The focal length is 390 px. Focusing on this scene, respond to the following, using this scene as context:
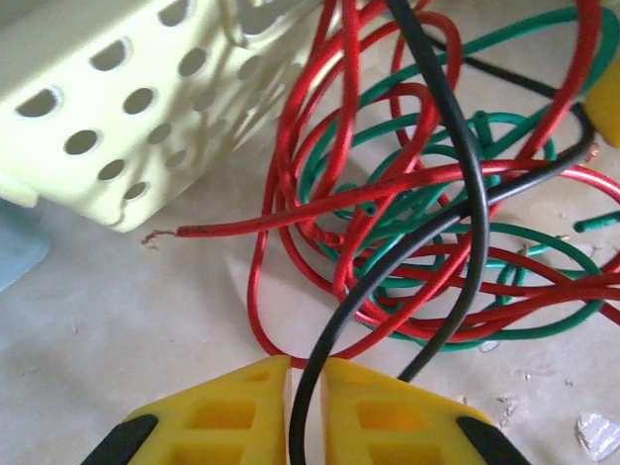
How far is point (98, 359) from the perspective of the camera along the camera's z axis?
0.12 meters

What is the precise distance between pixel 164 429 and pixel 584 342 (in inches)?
5.12

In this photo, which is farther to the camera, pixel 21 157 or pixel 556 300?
pixel 556 300

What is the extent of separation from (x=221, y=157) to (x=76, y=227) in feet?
0.18

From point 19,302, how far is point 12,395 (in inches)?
1.11

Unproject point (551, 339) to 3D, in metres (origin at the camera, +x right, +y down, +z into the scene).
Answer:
(0.078, 0.035, 0.126)

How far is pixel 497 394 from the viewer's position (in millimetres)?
121

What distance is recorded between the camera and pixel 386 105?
0.15 metres

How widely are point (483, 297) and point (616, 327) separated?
45 millimetres

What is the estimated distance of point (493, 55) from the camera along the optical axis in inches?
6.12

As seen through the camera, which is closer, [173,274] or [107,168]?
[107,168]

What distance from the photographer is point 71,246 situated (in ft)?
0.42

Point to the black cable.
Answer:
(477,192)

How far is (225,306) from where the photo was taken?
12.5cm

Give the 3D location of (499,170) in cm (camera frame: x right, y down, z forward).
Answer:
(3.7, -1.2, 7.6)

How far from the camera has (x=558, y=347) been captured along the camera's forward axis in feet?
0.41

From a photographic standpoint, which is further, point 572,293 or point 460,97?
point 460,97

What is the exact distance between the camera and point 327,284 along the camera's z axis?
12.3 cm
